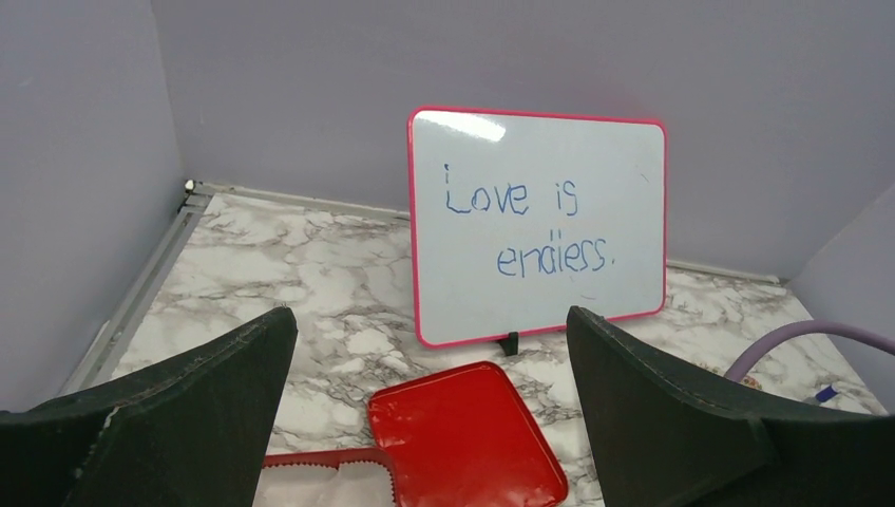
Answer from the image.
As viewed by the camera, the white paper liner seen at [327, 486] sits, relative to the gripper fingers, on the left.
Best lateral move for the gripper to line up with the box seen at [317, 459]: left.
